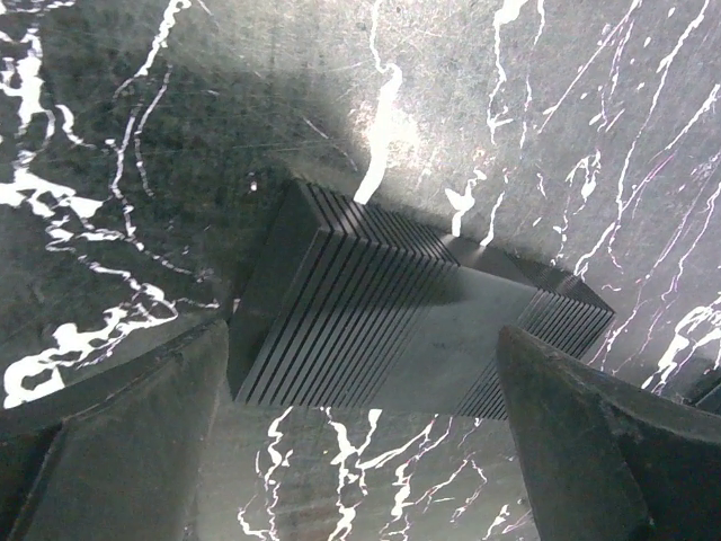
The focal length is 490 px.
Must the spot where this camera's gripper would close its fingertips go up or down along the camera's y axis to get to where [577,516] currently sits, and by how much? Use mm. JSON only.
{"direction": "down", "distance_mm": 28}

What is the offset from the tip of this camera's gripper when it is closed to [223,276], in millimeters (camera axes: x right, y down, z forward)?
(-43, -17, 5)

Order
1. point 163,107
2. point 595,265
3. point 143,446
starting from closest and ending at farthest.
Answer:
point 143,446 → point 163,107 → point 595,265

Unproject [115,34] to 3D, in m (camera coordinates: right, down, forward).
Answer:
(-0.055, -0.053, 0.110)

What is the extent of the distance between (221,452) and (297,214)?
0.12 meters

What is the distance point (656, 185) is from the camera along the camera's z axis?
7.88 inches

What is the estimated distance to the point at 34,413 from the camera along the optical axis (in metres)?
0.08

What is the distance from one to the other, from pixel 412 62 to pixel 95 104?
0.08m

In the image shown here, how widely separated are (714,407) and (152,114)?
40.9cm

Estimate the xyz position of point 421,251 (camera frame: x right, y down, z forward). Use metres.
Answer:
(0.018, -0.006, 0.145)

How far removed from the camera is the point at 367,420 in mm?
224

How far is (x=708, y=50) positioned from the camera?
169 millimetres

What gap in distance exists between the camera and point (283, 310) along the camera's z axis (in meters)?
0.14

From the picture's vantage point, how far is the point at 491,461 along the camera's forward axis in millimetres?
291

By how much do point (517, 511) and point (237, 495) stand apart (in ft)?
0.74

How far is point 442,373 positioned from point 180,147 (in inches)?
4.57

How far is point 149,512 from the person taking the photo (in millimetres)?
97

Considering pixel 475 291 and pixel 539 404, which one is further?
pixel 475 291

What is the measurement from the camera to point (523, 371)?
0.12 metres

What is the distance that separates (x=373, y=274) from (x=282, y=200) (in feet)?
0.11

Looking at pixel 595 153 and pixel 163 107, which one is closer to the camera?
pixel 163 107

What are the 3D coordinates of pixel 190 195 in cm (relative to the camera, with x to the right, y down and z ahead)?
(-4.7, -2.1, 13.6)

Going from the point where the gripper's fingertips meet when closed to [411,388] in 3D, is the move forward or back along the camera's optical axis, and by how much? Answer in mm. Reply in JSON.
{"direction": "forward", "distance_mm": 29}

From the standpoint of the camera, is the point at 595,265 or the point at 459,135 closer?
the point at 459,135

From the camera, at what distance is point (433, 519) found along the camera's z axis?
0.31 metres

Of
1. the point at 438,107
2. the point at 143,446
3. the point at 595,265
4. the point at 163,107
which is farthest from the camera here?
the point at 595,265

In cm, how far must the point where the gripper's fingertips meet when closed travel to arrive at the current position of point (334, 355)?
1.2
